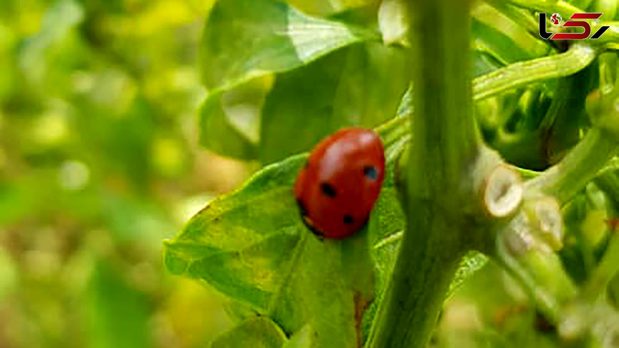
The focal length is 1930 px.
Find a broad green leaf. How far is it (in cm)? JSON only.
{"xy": [283, 256], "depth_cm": 12.9}
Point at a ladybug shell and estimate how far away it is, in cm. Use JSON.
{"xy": [342, 182], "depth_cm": 11.9}
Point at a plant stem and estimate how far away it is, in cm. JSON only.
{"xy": [534, 71], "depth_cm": 12.7}
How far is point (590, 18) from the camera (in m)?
0.132
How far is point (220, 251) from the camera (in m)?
0.131
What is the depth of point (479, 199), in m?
0.111
